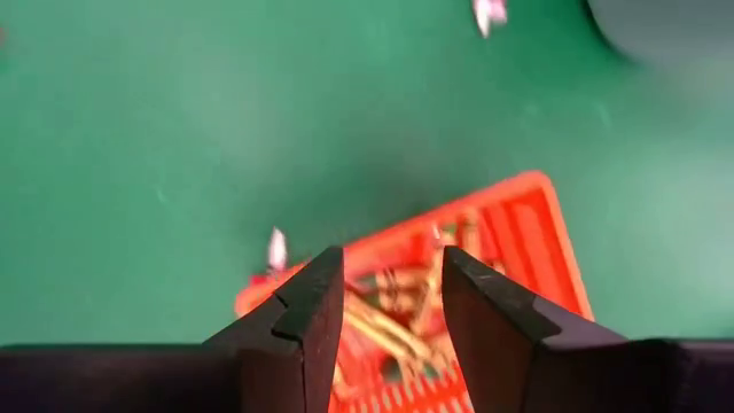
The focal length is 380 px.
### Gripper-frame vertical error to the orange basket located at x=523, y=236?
Down: 30mm.

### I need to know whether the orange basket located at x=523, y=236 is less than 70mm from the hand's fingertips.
No.

